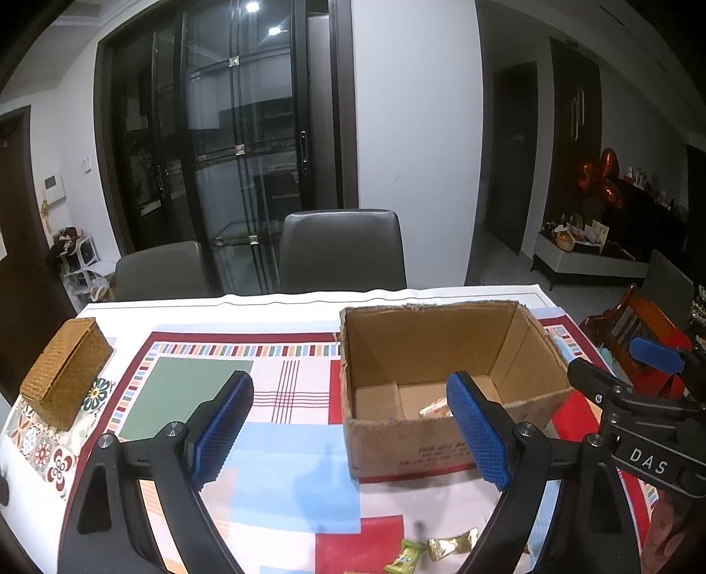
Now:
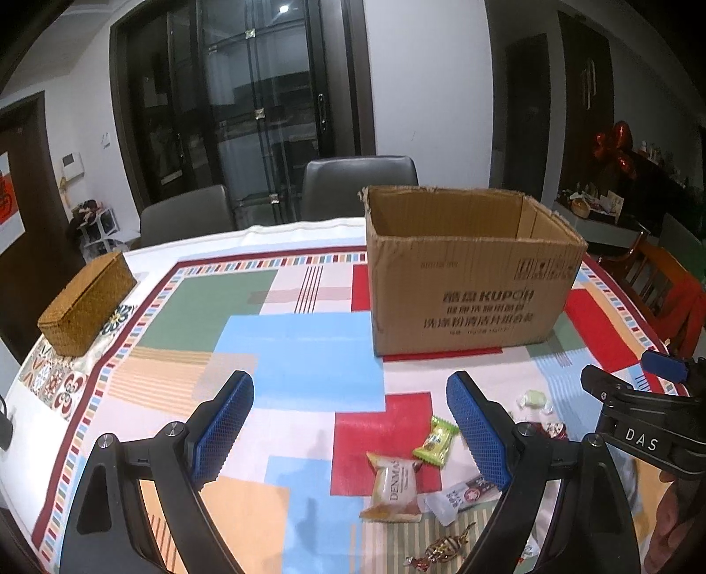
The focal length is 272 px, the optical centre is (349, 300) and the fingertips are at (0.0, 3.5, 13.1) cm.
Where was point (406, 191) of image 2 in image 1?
[388, 311]
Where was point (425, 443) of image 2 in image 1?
[395, 562]
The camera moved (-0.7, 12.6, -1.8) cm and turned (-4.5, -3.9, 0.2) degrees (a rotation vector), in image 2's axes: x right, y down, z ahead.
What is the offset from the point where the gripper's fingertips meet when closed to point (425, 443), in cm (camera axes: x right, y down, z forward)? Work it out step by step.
Same point in image 1: (395, 562)
Lens distortion: too large to triangulate
Depth: about 21.0 cm
Right of the camera: about 6.7 cm
Down from the camera: about 12.7 cm
From the fingertips = (right, down, depth) - fingertips = (6.7, 12.7, 21.0) - (0.0, 3.5, 13.1) = (6.7, 9.2, 7.9) cm
If I closed now, would that point be between the fingertips? no
